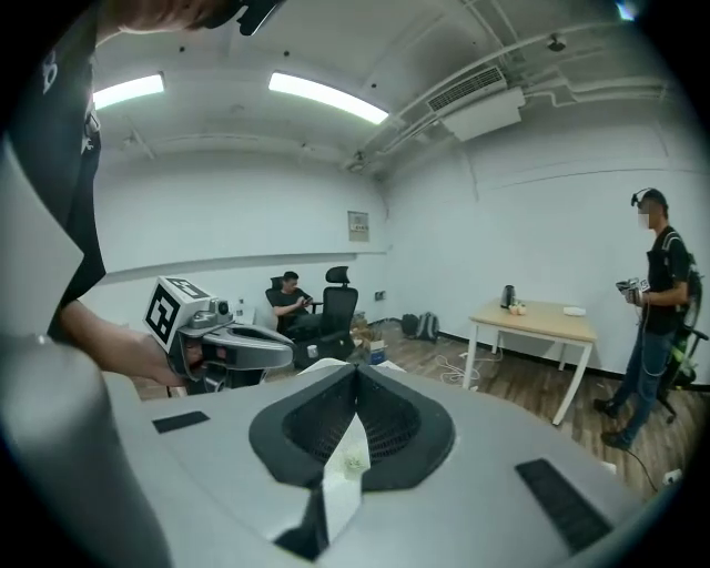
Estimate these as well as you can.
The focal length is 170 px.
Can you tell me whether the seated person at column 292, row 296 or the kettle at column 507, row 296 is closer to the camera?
the kettle
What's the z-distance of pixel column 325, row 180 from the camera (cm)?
~261.1 cm
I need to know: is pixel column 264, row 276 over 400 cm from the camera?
nope
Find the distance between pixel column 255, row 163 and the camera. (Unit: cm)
~200.1 cm
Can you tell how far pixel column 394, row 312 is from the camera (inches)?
~131.8 in
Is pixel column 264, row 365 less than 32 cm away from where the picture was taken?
yep
